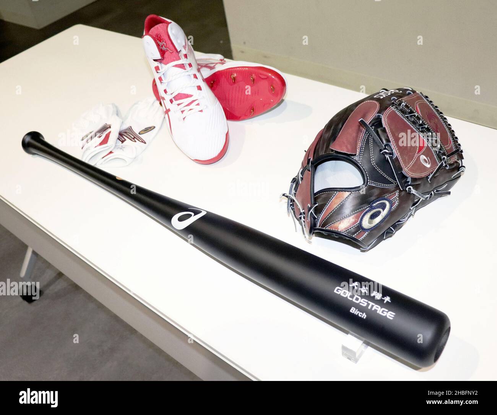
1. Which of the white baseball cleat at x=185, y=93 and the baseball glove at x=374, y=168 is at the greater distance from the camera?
the white baseball cleat
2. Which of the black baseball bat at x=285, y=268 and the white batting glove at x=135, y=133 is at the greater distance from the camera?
the white batting glove
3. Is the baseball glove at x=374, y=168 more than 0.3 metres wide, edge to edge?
no
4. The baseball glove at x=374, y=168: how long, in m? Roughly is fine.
approx. 0.3 metres
